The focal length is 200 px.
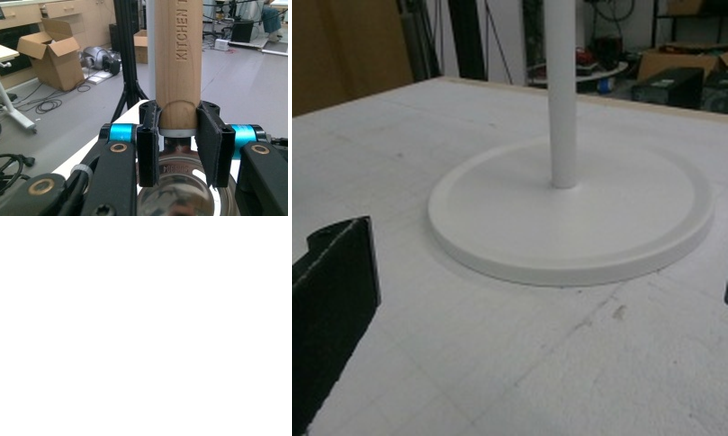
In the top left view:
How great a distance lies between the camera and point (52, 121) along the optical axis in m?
1.748

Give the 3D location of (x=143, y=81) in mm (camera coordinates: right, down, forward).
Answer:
(0, -319, 2354)

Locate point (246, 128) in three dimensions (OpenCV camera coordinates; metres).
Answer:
(0.044, 0.009, 0.081)

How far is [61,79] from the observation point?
2.105 metres

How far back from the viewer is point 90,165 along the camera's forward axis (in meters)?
0.072

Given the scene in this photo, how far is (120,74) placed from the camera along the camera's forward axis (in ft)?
8.243

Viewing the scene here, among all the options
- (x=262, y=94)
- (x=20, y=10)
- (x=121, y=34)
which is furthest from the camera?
(x=20, y=10)

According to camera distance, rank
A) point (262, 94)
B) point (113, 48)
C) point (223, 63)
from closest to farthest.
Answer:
point (262, 94) < point (223, 63) < point (113, 48)

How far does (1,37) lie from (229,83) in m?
2.483

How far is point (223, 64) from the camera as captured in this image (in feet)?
8.564

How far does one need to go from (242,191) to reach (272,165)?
0.018 metres

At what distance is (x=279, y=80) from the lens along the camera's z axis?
2.128 metres

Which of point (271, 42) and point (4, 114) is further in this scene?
point (271, 42)

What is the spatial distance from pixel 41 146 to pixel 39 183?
163.3cm

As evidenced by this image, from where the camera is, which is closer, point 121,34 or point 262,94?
point 121,34

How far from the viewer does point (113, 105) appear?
1910mm

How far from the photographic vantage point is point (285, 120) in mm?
1537

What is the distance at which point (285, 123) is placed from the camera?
1.494m

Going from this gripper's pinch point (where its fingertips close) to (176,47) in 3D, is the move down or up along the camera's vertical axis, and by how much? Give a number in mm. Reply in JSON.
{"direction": "up", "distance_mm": 37}

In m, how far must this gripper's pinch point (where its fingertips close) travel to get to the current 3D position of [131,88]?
1.358

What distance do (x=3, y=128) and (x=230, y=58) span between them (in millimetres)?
2855

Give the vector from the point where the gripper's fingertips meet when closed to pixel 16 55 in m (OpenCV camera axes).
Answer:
(-0.834, -0.347, 1.200)

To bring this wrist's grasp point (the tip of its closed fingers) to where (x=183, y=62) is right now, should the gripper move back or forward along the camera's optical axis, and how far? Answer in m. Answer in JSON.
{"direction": "back", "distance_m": 0.017}

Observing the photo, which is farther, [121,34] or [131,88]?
[131,88]

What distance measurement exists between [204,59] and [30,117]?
2.309m

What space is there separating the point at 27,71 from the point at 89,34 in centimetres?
99.5

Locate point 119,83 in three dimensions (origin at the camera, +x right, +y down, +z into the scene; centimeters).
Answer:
(-28.3, -28.9, 231.1)
